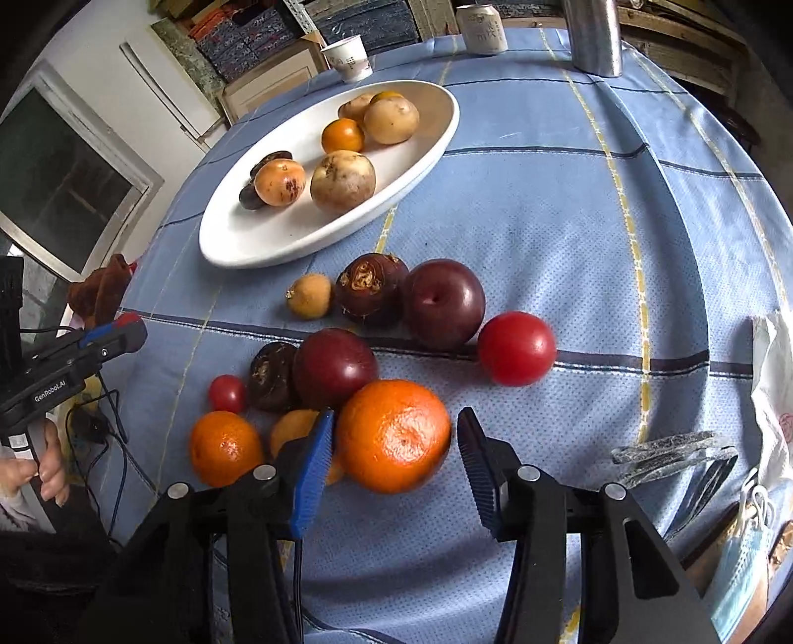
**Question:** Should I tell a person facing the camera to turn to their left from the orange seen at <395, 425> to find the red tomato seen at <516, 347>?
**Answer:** yes

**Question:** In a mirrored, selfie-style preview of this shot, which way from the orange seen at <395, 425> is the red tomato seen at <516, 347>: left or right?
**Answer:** left

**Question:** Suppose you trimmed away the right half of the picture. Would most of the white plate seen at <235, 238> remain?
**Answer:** yes

